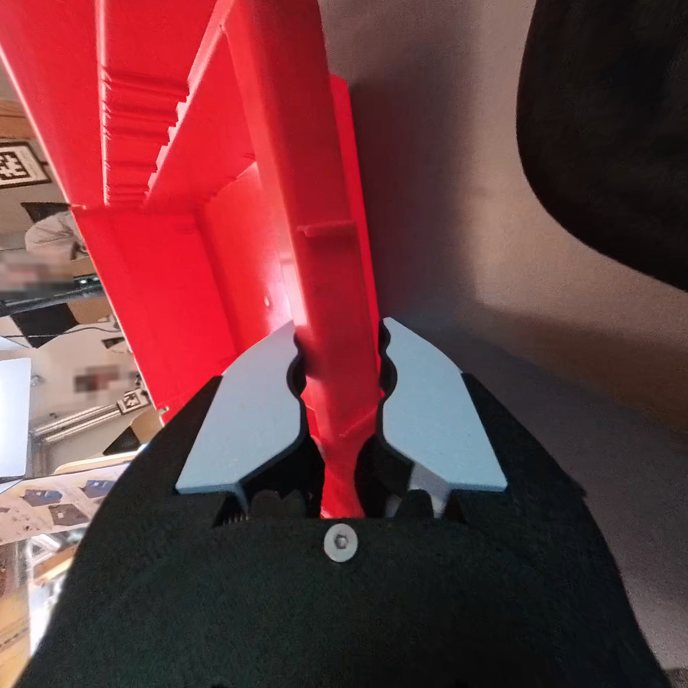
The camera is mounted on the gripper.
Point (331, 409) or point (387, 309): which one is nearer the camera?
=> point (331, 409)
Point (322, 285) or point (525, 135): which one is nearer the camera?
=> point (525, 135)
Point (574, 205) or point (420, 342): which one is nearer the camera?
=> point (574, 205)
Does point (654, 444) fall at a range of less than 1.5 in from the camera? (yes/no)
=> No
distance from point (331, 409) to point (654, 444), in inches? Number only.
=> 4
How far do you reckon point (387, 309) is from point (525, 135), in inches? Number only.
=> 3
